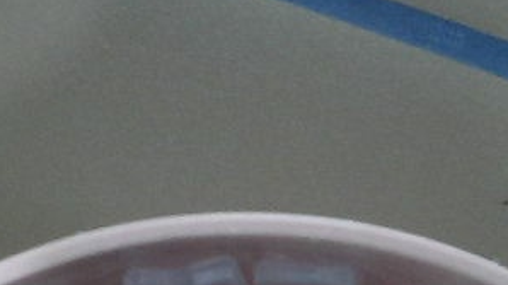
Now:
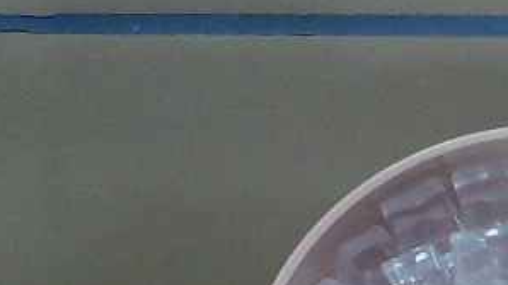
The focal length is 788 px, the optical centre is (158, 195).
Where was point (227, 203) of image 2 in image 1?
out of view
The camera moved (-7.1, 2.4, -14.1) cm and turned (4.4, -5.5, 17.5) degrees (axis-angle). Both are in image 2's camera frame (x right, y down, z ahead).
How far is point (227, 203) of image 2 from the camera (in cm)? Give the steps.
Same point in image 1: out of view, so can't triangulate
Depth by eye ≈ 36.5 cm
